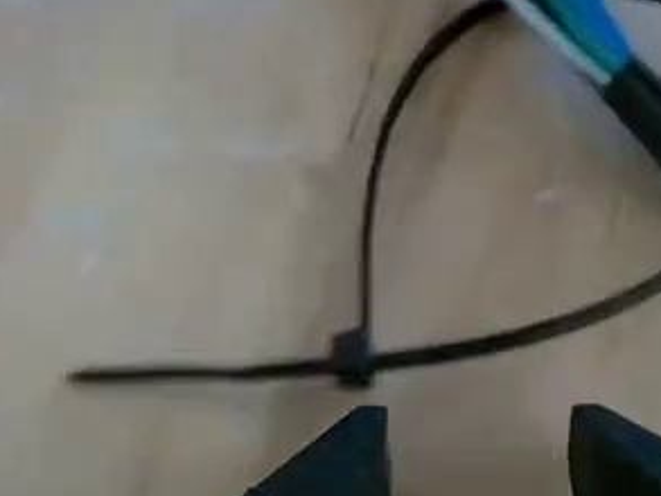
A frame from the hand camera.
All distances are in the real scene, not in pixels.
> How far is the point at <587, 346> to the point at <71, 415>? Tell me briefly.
~3.2 inches
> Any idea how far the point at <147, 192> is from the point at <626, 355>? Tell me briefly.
roughly 3.3 inches
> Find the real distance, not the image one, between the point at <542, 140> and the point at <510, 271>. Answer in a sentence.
My estimate is 1.1 inches.
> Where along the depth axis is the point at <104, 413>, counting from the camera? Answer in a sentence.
That's 4.3 inches.
